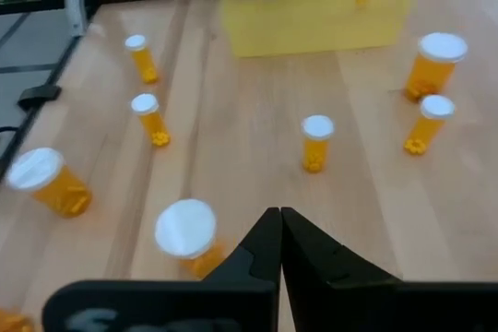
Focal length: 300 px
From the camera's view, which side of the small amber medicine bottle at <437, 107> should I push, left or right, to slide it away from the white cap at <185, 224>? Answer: Left.
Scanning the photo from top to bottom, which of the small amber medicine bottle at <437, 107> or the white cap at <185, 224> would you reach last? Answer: The white cap.
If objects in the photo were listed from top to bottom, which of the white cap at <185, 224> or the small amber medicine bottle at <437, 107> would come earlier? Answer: The small amber medicine bottle.
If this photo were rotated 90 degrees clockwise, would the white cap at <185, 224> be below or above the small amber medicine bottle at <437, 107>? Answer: Above.
